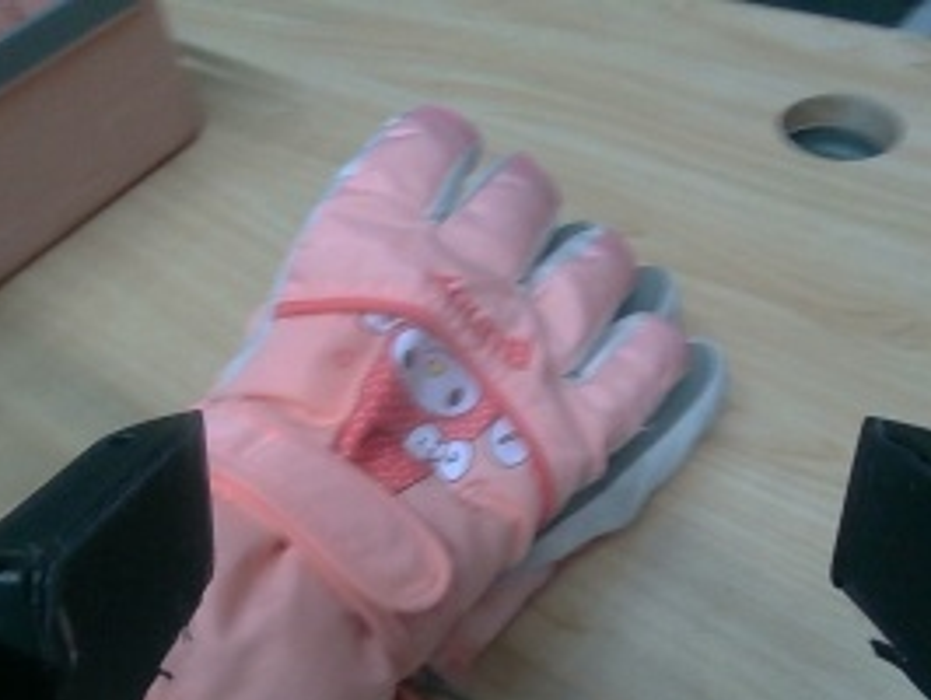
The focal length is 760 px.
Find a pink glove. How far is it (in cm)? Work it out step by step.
Position in the image: (467, 358)
Opposite edges: (223, 386), (509, 617)
Size in pixels = sqrt((509 - 223)^2 + (617 - 386)^2) = 368 px
Physical size: about 9.7 cm
Distance from the camera = focal length * physical size / size in pixels = 760 * 9.7 / 368 = 20.0 cm
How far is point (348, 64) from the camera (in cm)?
42.0
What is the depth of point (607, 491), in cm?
21.6
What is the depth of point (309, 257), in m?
0.19
